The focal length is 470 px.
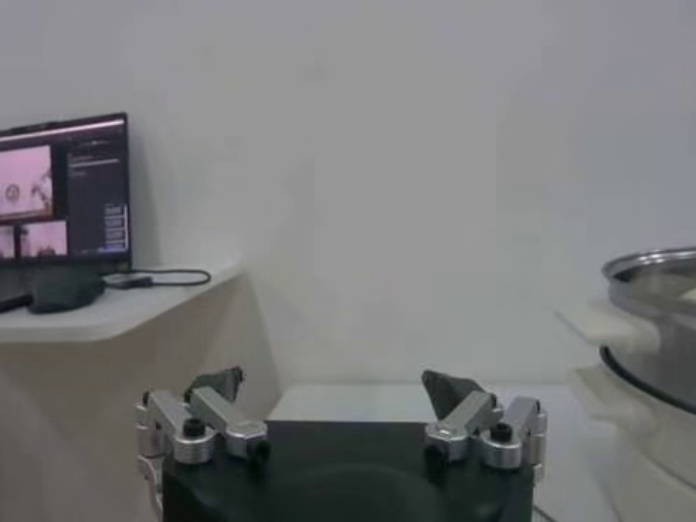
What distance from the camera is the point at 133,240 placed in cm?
78.2

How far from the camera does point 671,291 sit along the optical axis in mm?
461

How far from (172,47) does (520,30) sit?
528 mm

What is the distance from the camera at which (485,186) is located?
26.86 inches

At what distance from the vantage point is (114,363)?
0.816 m

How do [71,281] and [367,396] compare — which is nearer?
[71,281]

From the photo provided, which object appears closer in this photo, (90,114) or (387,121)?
(387,121)

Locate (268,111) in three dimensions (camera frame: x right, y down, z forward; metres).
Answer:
(-0.125, -0.233, 0.720)

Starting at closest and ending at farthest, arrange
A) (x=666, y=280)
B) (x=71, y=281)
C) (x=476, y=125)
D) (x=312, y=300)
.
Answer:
(x=666, y=280), (x=71, y=281), (x=476, y=125), (x=312, y=300)

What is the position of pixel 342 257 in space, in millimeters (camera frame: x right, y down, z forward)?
(-10, -6, 728)

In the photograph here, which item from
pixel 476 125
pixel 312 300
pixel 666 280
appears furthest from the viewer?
pixel 312 300

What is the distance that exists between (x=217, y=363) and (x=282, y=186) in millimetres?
321

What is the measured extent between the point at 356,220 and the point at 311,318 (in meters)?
0.172

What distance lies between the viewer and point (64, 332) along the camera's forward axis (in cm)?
42.8

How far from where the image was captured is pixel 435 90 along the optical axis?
2.225 ft

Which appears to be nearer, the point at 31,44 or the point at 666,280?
the point at 666,280

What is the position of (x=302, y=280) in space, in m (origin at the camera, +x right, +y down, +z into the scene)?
(-0.073, 0.030, 0.742)

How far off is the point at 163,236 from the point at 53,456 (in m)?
0.508

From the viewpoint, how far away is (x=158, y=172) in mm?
762

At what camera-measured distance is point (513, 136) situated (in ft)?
2.192

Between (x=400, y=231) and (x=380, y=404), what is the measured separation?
0.831 ft

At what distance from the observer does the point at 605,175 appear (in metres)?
0.654

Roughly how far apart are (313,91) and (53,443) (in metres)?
0.818
